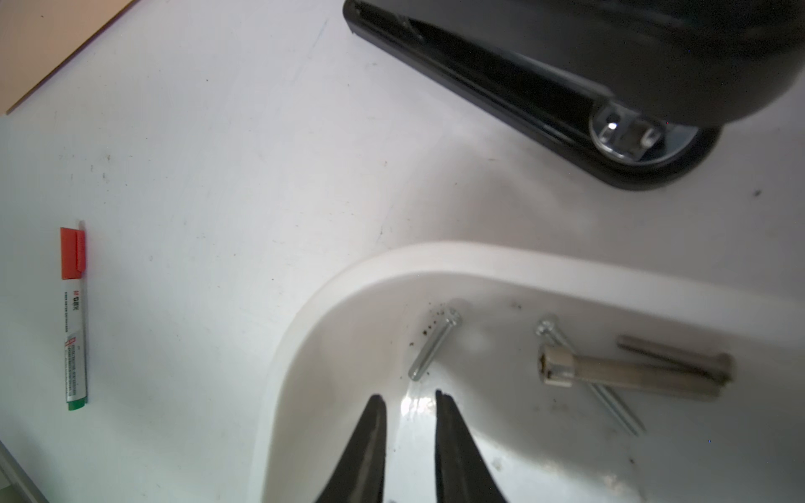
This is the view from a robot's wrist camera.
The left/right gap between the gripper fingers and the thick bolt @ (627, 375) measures 0.071m to the right.
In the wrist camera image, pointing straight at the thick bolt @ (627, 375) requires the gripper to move up.
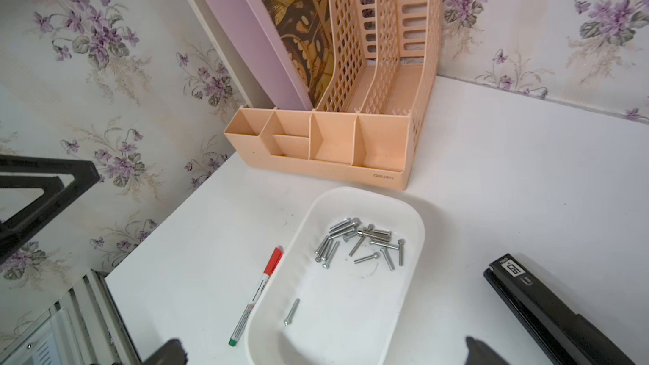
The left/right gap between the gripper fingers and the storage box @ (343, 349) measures 0.031m to the right.
